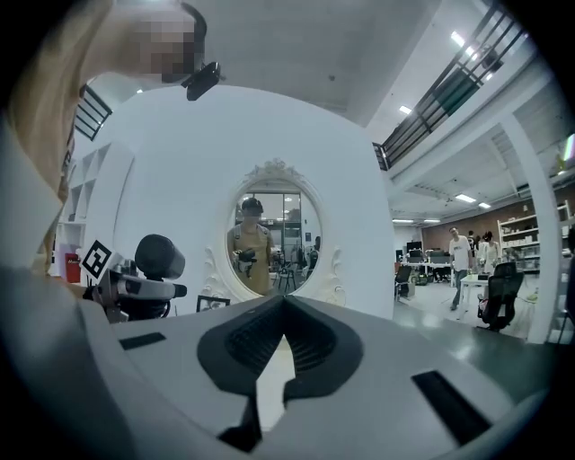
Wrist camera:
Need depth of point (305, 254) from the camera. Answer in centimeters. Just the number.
64.4

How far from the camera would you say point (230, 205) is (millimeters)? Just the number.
610

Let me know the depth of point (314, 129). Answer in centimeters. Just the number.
74.9

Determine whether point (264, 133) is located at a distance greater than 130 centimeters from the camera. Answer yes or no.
No.

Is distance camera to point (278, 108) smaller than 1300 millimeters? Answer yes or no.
Yes.

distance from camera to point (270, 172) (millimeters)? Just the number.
636

